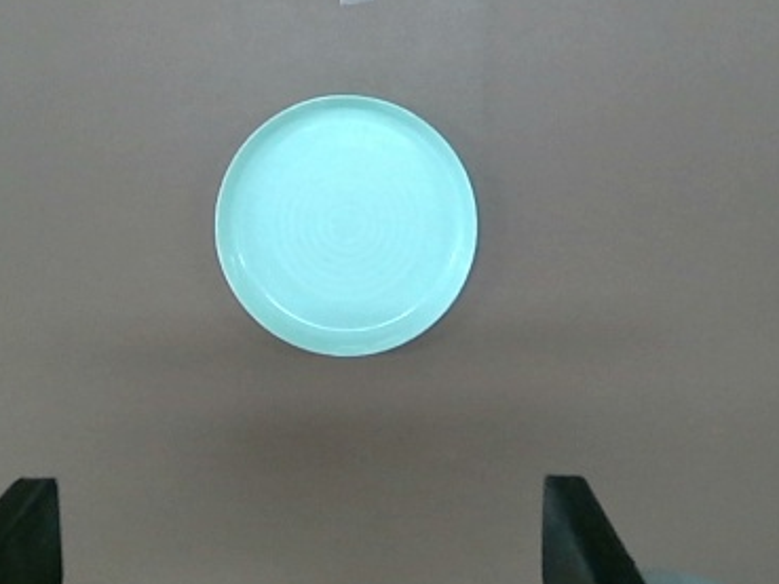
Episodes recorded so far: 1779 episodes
Query: Do you know how far the fingertips are from the green plate at 349,224? No need to be exact. Tell me briefly.
Result: Close to 416 mm.
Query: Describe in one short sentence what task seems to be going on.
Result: The gripper seems to be approaching a pale mint-green plate, perhaps to pick it up or place something on it.
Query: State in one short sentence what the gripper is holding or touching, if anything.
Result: The gripper doesn't appear to be holding or touching anything.
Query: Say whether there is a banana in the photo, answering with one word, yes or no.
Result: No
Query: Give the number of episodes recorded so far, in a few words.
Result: 1779 episodes
